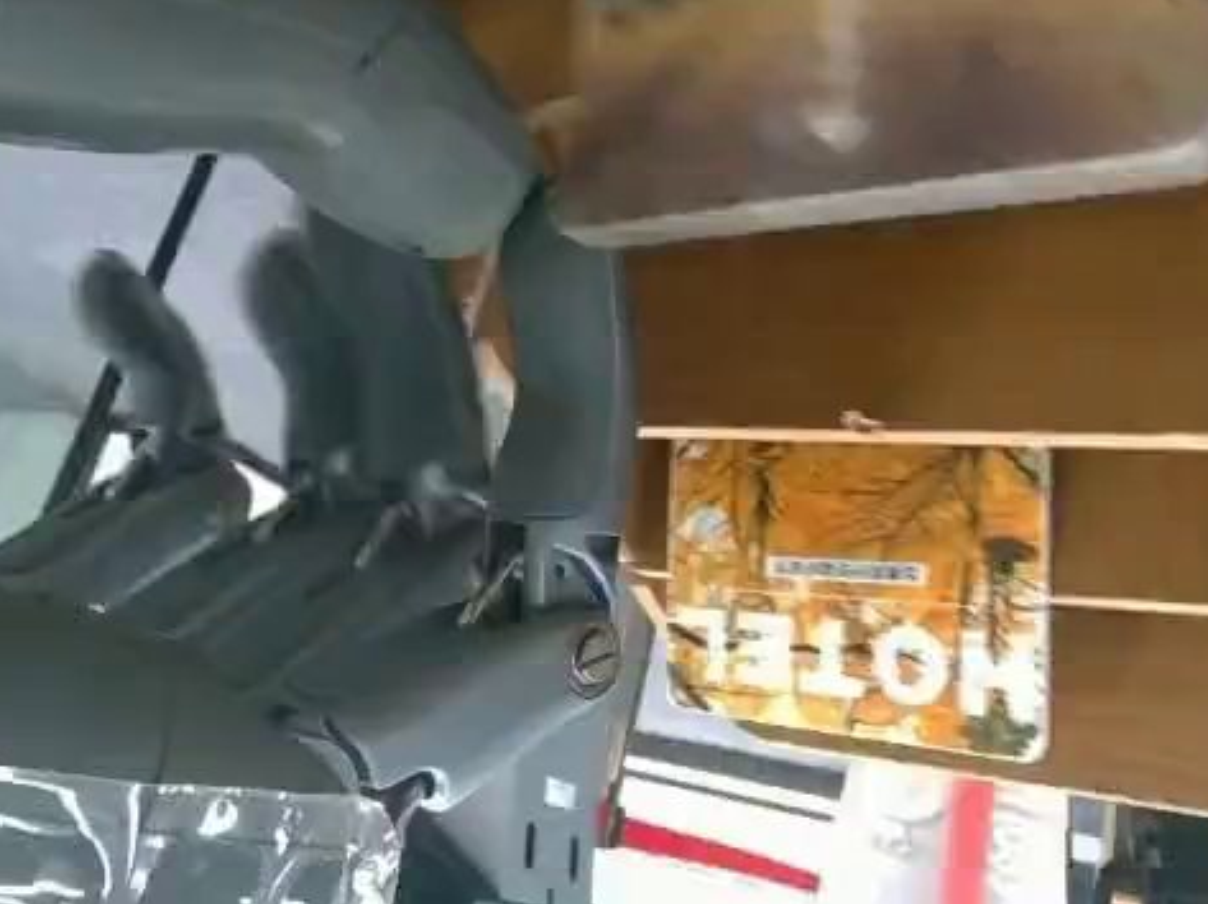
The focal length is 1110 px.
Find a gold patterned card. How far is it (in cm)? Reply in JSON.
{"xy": [859, 603], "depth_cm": 14.9}
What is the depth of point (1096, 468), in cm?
13.9
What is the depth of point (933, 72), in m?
0.090
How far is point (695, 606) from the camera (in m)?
0.164
